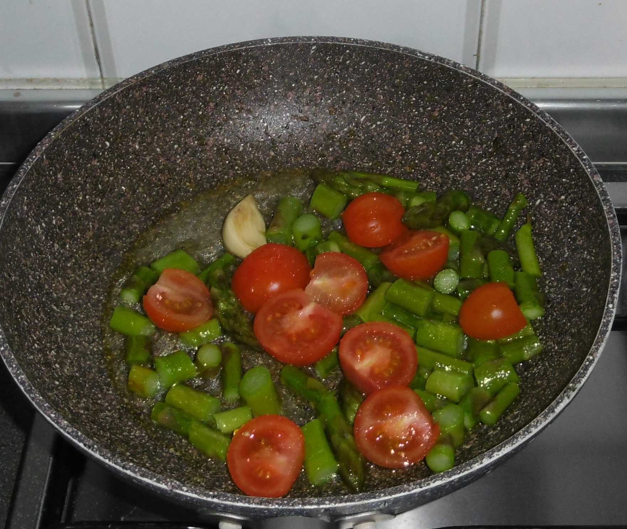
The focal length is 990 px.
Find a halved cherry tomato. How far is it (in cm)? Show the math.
Position in the image: (296, 328)
Opposite edges: (254, 318), (339, 339)
Size in the image = √((339 − 254)² + (339 − 318)²) = 88 px
Physical size ≈ 3.6 cm
Distance = focal length × physical size / size in the image = 990 × 3.6 / 88 = 40.5 cm
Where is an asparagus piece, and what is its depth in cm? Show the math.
Position in the image: (231, 310)
Opposite edges: (210, 272), (256, 350)
Size in the image = √((256 − 210)² + (350 − 272)²) = 91 px
Physical size ≈ 3.9 cm
Distance = focal length × physical size / size in the image = 990 × 3.9 / 91 = 42.4 cm
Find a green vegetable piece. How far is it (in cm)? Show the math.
Position in the image: (318, 454)
Opposite edges: (312, 420), (323, 483)
Size in the image = √((323 − 312)² + (483 − 420)²) = 64 px
Physical size ≈ 2.5 cm
Distance = focal length × physical size / size in the image = 990 × 2.5 / 64 = 38.7 cm
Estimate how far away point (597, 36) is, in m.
0.457
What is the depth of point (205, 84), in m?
0.451
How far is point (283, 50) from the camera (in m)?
0.446
